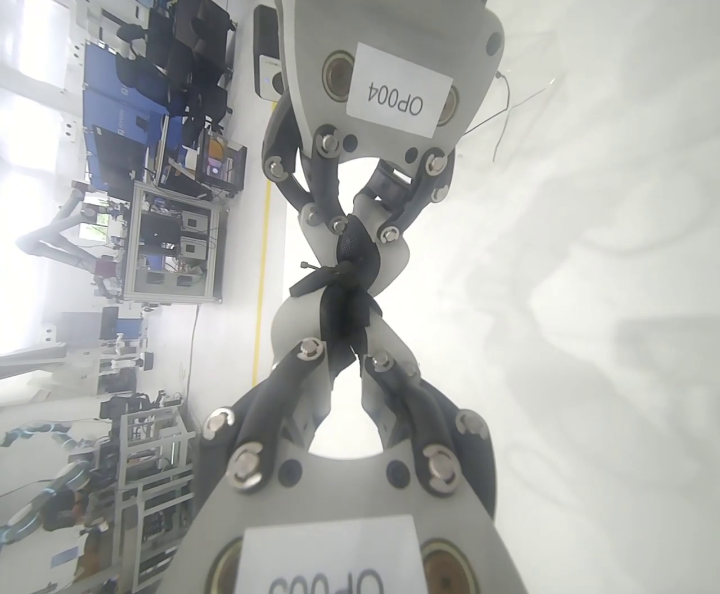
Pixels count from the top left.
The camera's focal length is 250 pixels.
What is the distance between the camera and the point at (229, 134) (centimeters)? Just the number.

335.8

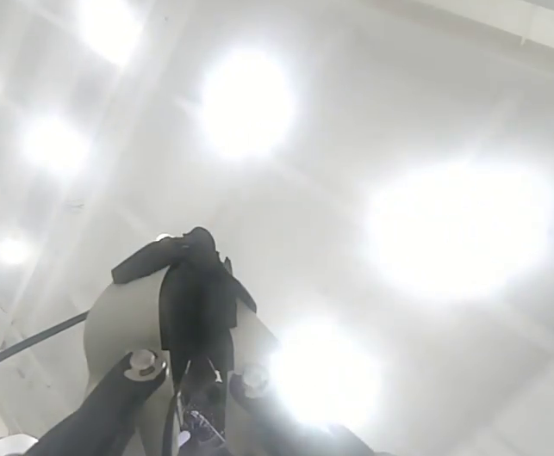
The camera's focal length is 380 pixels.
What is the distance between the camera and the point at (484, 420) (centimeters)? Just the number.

456.7

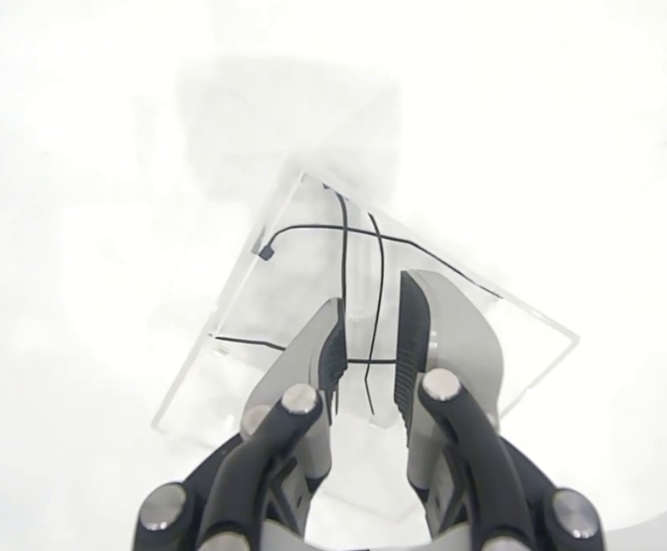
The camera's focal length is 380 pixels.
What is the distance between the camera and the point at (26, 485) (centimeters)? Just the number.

19.1

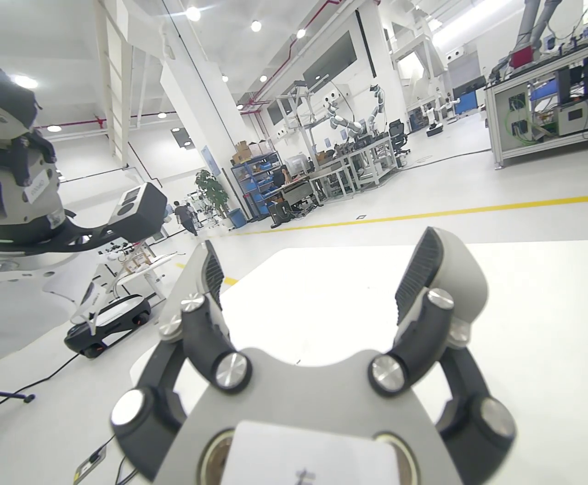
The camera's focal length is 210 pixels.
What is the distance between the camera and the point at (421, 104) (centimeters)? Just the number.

595.0

